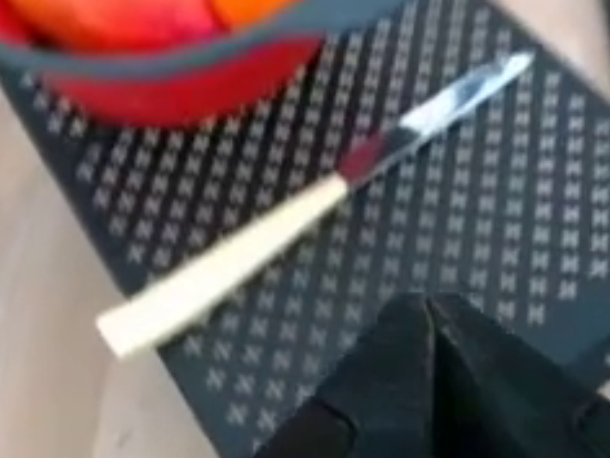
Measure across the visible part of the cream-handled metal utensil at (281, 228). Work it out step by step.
Actual size ≈ 21.7 cm
Edge pixels: (108, 345), (530, 63)
Size in pixels = √((530 − 108)² + (345 − 63)²) = 508 px
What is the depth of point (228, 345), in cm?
31.4
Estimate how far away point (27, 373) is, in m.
0.456
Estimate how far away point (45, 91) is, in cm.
38.4
